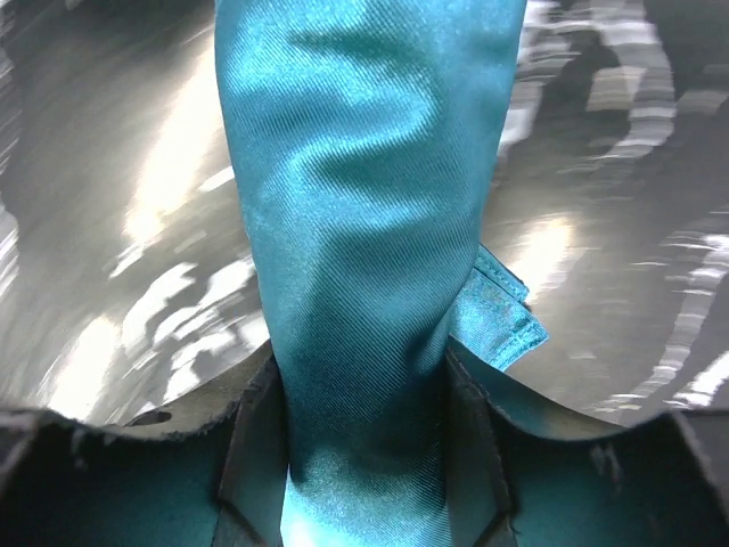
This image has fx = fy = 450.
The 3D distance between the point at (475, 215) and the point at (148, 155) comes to 10 cm.
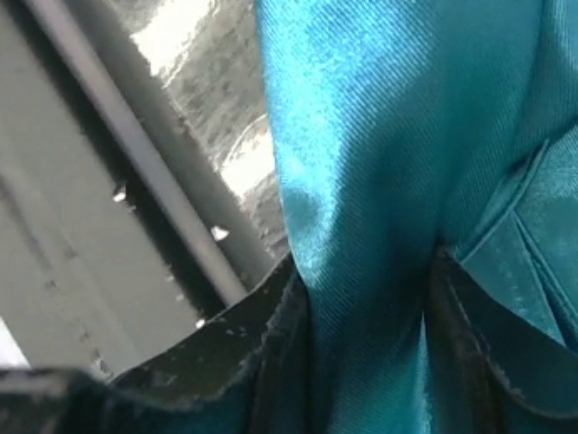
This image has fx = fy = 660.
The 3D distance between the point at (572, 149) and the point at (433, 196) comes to 3 cm.
